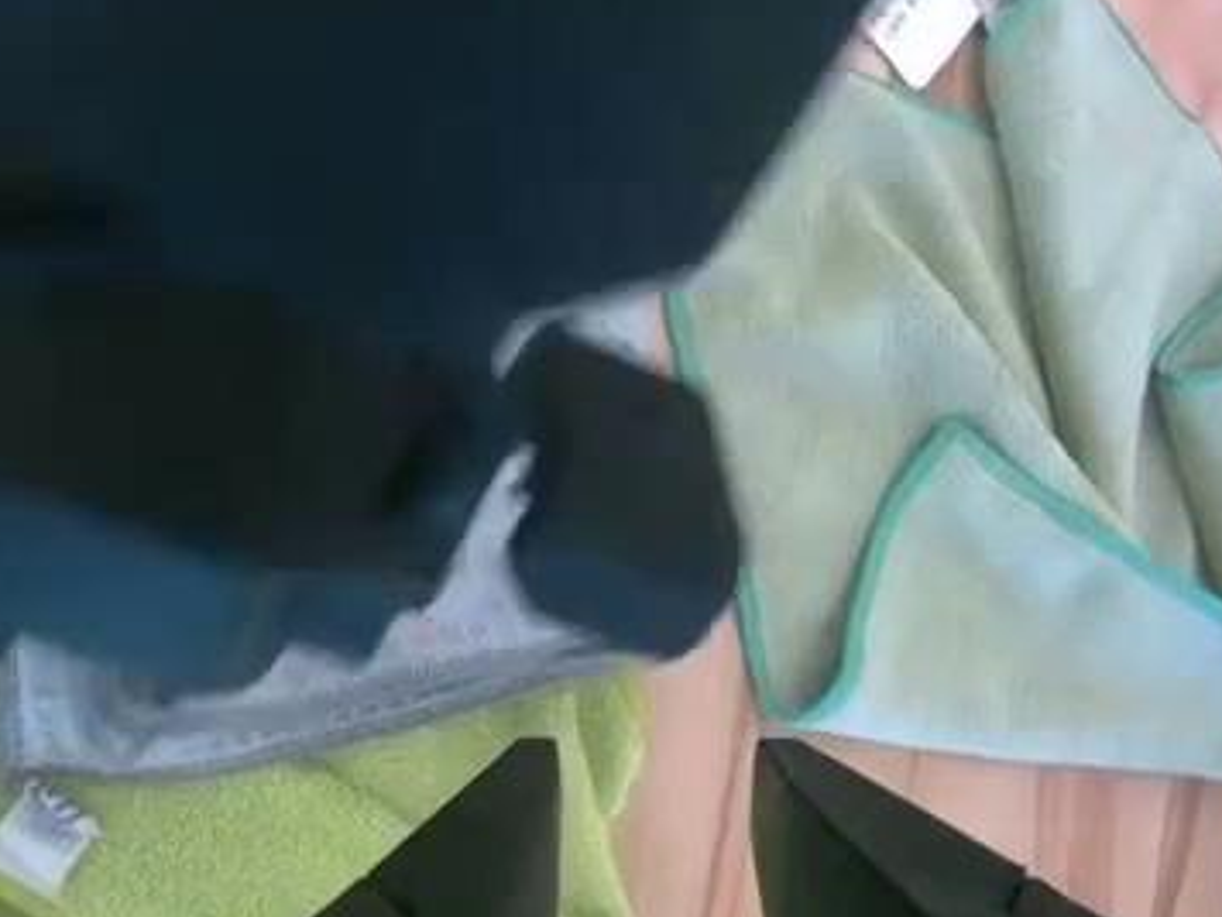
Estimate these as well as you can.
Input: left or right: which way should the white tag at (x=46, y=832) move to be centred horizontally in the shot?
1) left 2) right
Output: 2
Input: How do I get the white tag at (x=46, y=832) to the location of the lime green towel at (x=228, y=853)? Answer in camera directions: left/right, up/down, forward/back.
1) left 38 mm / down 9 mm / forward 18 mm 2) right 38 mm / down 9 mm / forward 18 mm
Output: 2
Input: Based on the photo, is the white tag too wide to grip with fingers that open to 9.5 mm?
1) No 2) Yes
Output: 2
